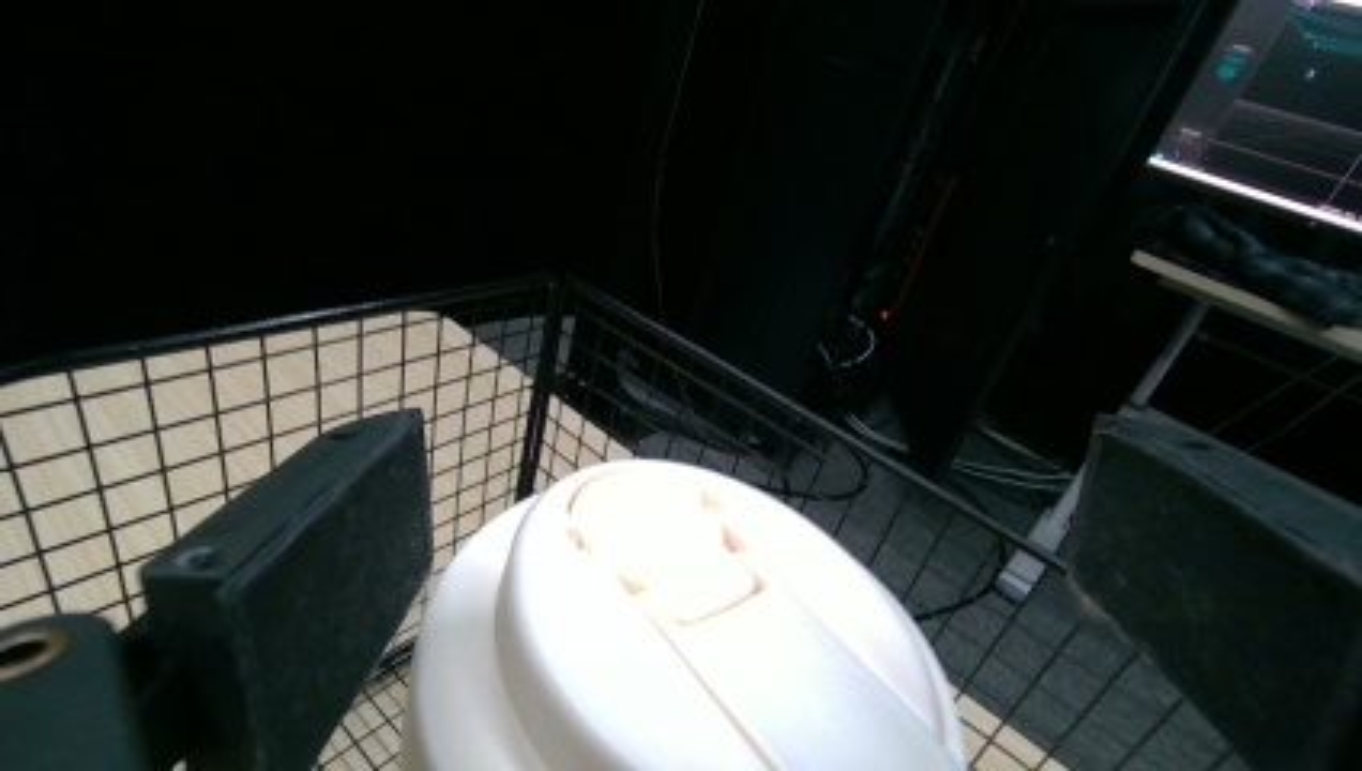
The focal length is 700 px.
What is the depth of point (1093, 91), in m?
1.29
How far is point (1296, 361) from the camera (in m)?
1.42
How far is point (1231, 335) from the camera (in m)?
1.46
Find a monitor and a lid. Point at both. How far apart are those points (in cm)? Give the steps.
Monitor: pixel (1260, 139), depth ~ 133.2 cm
Lid: pixel (711, 647), depth ~ 9.4 cm
Difference across the image ~ 122.2 cm
Depth difference = 133.2 - 9.4 = 123.8 cm
Total distance = sqrt(difference across the image**2 + depth difference**2) = sqrt(122.2**2 + 123.8**2) = 174.0 cm
